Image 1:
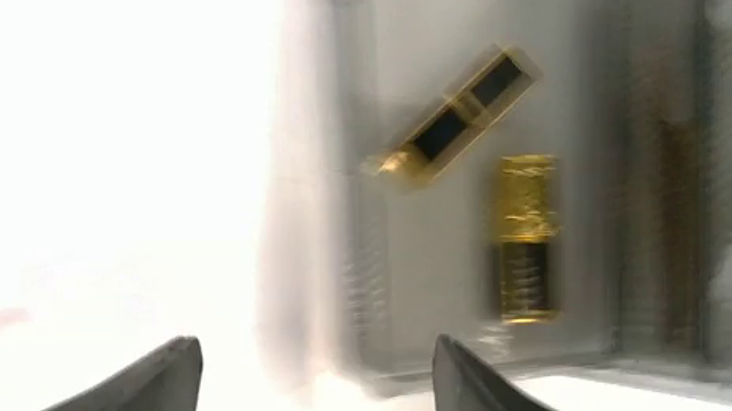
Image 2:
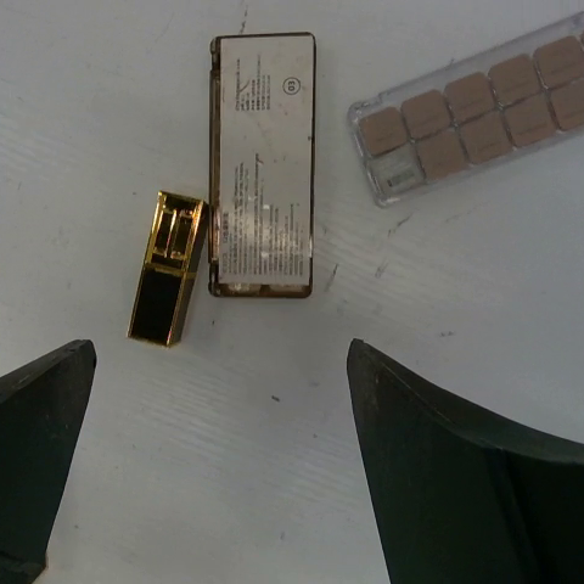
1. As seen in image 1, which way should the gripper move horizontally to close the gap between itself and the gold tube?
right
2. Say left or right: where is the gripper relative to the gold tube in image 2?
right
